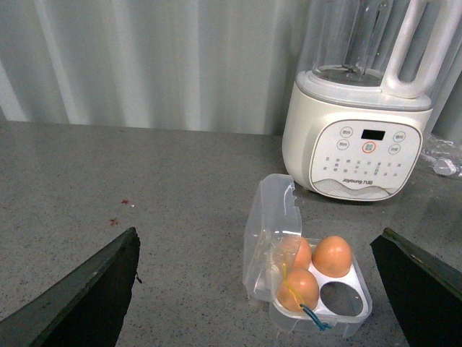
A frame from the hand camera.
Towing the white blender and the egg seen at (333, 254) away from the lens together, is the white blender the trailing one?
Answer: No
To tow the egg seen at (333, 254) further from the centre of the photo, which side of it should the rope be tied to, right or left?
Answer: Right
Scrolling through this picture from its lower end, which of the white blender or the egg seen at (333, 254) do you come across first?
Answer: The egg
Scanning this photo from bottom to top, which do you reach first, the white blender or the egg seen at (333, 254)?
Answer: The egg
